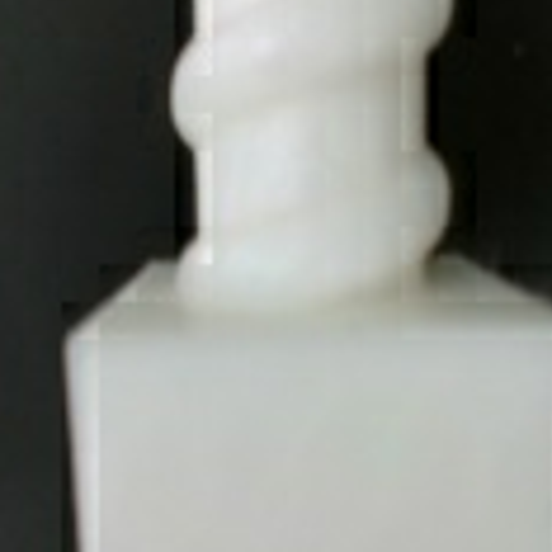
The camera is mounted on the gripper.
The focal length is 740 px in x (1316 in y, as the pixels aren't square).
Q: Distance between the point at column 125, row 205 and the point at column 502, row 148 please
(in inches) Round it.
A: Roughly 2in in a straight line.
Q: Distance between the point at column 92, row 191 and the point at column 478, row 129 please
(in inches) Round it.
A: Roughly 2in in a straight line.
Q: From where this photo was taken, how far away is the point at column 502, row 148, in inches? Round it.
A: Approximately 4in.
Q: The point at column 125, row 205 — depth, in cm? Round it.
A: Roughly 10cm from the viewpoint.
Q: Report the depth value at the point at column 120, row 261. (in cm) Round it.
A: Approximately 10cm.
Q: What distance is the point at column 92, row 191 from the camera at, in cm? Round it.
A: 9cm or so.
